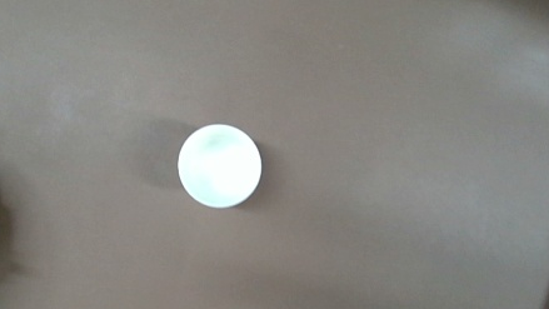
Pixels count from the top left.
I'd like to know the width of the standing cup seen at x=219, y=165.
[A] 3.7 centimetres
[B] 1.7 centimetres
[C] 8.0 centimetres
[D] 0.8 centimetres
[C]
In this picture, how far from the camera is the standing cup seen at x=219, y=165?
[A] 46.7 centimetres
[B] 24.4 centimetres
[A]
